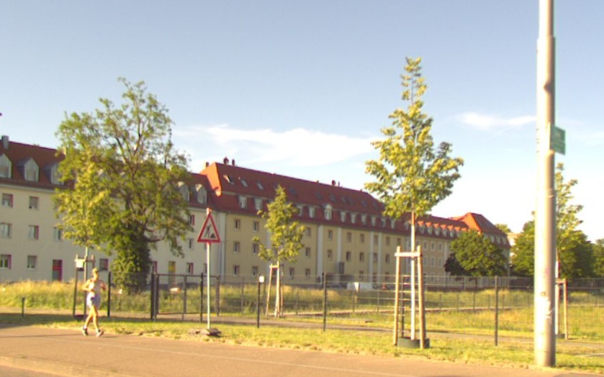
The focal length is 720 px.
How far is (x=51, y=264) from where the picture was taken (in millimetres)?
71020

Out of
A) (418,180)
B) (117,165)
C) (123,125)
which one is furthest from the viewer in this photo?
(123,125)

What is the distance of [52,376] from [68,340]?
21.8 ft

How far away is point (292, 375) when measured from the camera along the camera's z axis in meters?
12.1

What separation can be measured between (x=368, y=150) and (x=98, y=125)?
37365mm

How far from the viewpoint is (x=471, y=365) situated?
1251cm

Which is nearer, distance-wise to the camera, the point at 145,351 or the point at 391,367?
the point at 391,367

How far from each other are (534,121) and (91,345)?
11.5 meters

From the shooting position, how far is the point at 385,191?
50.8 ft

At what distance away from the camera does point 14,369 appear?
519 inches

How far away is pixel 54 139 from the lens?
5216cm

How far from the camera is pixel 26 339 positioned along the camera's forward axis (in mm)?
18939

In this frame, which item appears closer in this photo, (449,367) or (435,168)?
(449,367)

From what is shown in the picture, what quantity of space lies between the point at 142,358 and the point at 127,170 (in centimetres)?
3925

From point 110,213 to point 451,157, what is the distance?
1151cm

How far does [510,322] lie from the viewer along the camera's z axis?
4525 cm

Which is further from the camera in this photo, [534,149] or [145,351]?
[145,351]

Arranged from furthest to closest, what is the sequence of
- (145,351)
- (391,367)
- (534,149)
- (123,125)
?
(123,125)
(145,351)
(391,367)
(534,149)

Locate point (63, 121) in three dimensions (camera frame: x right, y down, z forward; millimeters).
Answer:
(-17931, -4886, 53581)

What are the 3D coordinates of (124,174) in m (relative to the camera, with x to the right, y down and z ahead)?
(-13.82, -1.05, 55.21)

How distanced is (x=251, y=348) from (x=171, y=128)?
135 ft

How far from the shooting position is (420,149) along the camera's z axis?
15.2 m

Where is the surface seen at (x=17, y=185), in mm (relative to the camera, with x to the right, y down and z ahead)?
(-28178, -300, 69659)
